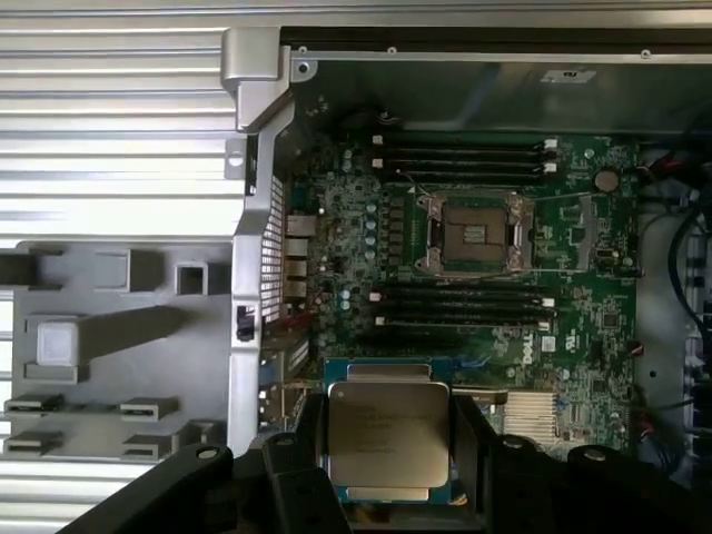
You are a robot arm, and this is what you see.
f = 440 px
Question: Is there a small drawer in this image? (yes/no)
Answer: No.

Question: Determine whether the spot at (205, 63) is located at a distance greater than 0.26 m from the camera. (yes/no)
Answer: Yes.

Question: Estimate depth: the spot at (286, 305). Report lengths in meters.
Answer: 0.370

